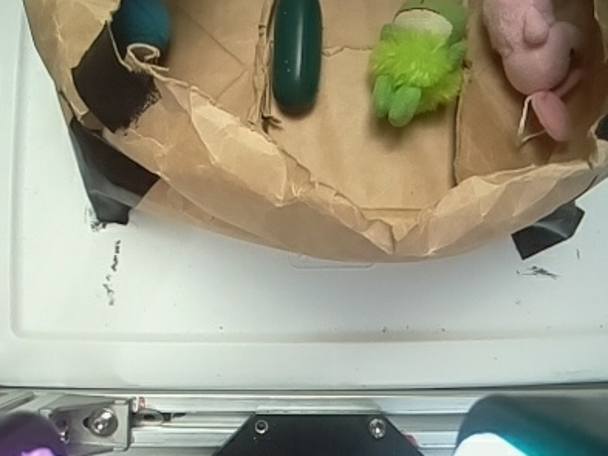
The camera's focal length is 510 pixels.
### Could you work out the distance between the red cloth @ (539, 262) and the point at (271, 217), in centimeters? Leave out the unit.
Not in the image

